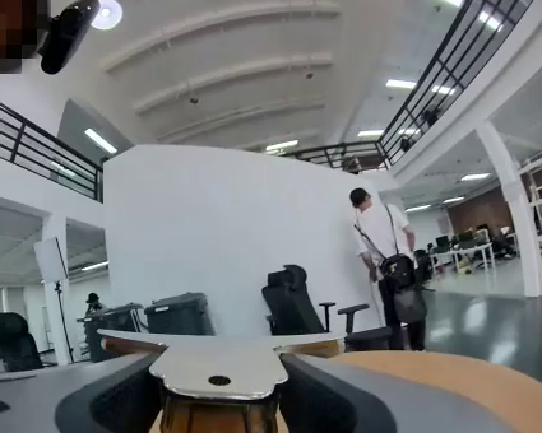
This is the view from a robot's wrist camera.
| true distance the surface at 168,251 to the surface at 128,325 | 1.07 m |
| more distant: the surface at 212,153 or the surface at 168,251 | The surface at 212,153 |
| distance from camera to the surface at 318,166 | 2.78 m |
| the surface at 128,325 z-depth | 1.39 m |
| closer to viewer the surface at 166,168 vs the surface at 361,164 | The surface at 166,168 |
